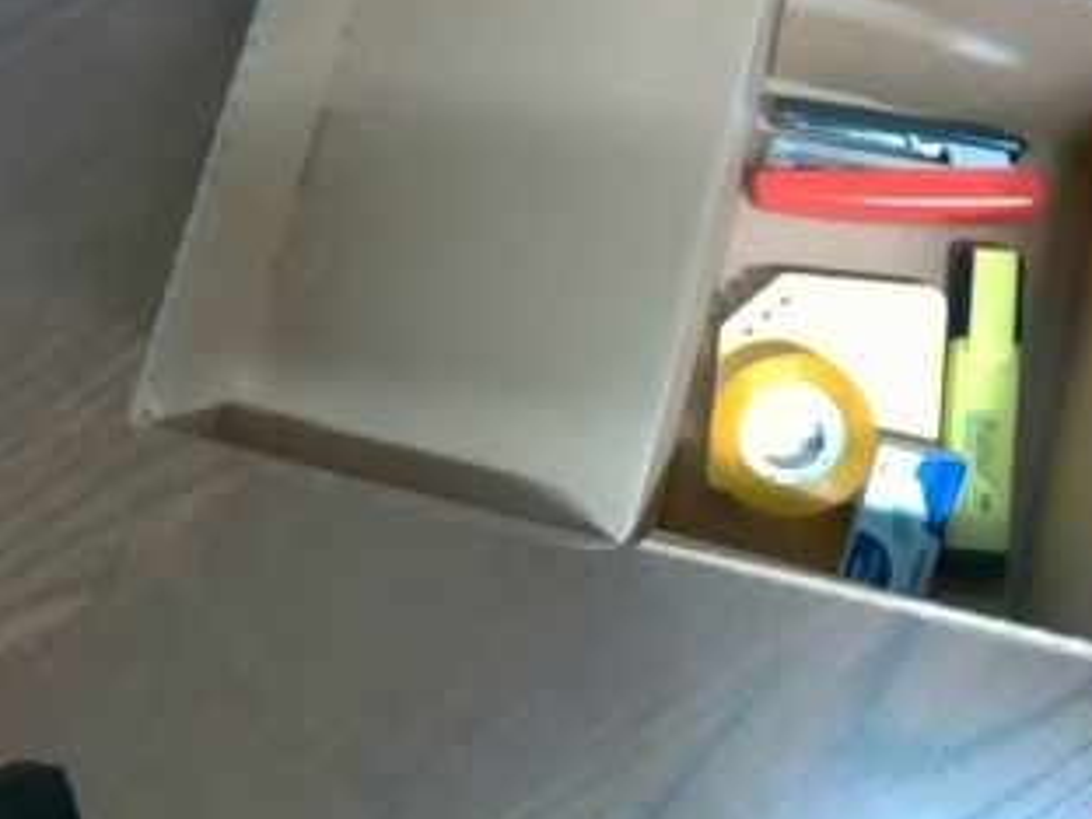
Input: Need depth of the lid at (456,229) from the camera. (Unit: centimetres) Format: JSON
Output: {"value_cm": 33.1}
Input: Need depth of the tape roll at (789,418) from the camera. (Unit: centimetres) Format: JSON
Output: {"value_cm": 39.5}
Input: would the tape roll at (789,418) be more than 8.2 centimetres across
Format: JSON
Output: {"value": false}
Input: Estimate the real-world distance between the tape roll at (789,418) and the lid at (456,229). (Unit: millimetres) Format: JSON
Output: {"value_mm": 136}
